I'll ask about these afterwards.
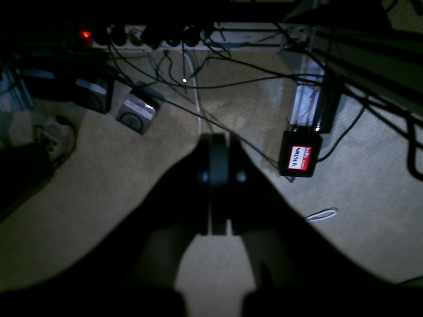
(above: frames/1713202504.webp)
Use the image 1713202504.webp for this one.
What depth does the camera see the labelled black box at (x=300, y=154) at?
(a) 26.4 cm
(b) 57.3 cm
b
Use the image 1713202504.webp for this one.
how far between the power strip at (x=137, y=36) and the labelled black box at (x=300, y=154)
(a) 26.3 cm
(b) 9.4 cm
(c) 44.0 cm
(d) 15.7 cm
c
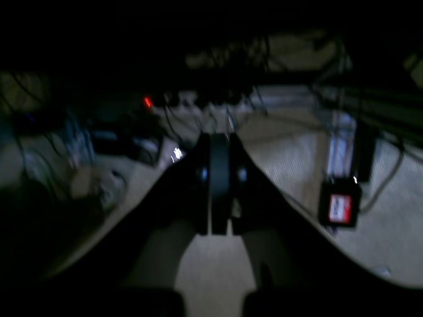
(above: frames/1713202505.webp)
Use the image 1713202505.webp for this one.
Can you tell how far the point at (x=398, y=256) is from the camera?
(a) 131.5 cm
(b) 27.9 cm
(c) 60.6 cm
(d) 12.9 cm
c
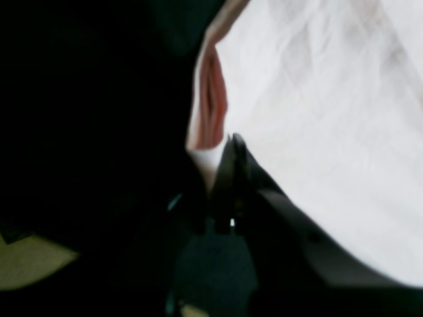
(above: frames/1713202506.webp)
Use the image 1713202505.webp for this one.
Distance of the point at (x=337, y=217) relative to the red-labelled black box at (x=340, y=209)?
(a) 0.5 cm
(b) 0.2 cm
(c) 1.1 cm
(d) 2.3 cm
d
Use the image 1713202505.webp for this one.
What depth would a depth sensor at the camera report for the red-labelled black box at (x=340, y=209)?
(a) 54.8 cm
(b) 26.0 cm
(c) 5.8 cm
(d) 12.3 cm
a
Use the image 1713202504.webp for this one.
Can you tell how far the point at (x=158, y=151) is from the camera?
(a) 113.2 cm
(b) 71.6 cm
b
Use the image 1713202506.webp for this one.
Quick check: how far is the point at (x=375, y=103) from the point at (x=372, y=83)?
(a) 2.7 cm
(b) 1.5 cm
b
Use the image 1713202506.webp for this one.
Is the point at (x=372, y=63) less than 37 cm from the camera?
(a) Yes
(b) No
a
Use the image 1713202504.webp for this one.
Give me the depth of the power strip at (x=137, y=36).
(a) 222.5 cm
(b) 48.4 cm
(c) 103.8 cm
b
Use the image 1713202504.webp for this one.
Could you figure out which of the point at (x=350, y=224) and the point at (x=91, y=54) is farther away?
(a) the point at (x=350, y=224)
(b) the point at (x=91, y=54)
a
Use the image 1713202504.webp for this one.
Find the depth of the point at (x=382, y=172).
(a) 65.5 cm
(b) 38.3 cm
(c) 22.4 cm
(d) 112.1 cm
a
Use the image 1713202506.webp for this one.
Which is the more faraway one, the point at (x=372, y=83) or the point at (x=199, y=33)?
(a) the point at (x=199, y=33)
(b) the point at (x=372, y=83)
b
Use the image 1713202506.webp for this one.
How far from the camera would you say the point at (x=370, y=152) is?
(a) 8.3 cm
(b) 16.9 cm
b
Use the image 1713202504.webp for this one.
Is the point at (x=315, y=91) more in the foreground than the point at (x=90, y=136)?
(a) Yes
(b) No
a
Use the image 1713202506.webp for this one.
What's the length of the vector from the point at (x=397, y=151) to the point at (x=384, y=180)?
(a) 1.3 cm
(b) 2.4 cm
b
